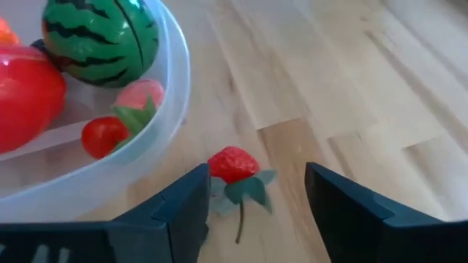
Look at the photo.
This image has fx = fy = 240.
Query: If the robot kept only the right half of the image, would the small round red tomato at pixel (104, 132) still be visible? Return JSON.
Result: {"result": "no"}
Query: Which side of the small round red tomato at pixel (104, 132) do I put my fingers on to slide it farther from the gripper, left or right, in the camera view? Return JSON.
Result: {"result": "right"}
